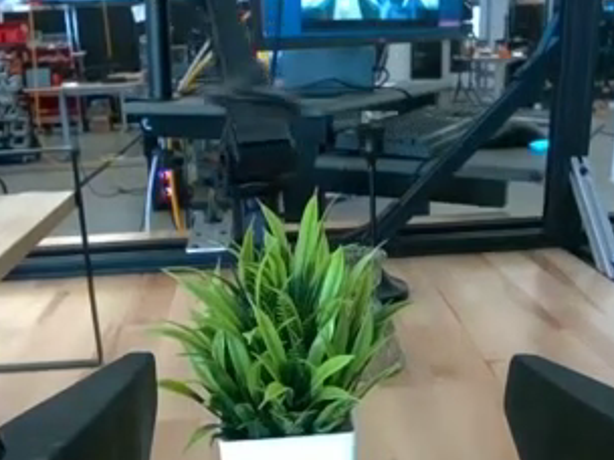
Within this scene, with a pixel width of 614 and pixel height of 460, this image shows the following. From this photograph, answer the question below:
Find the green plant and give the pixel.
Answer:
(285, 352)

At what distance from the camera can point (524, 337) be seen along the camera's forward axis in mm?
467

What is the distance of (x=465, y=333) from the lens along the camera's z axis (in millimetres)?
476

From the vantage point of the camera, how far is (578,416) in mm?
87

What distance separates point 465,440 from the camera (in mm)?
363

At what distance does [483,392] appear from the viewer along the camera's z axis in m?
0.41

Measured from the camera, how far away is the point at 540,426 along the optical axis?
0.10 meters
